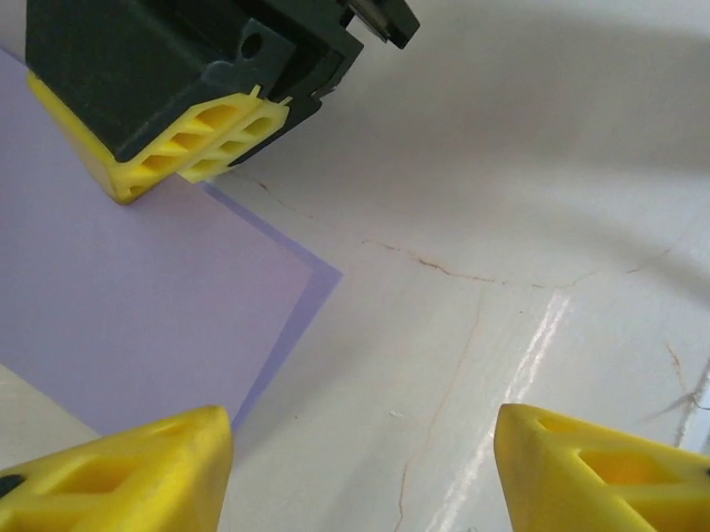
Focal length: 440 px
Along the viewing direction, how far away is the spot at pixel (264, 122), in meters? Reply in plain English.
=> In this image, the depth of the spot at pixel (264, 122) is roughly 0.128 meters.
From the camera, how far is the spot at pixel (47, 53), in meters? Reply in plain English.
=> The estimated depth of the spot at pixel (47, 53) from the camera is 0.105 meters.
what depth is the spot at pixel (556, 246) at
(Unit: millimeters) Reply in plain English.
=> Measured from the camera, the spot at pixel (556, 246) is 184 millimeters away.
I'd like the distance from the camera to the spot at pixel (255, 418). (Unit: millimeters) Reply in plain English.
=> The spot at pixel (255, 418) is at a depth of 162 millimeters.
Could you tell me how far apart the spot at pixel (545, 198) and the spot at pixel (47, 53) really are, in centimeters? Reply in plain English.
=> The straight-line distance between the spot at pixel (545, 198) and the spot at pixel (47, 53) is 18.0 centimeters.
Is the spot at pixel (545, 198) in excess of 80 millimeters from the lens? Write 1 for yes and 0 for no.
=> 1
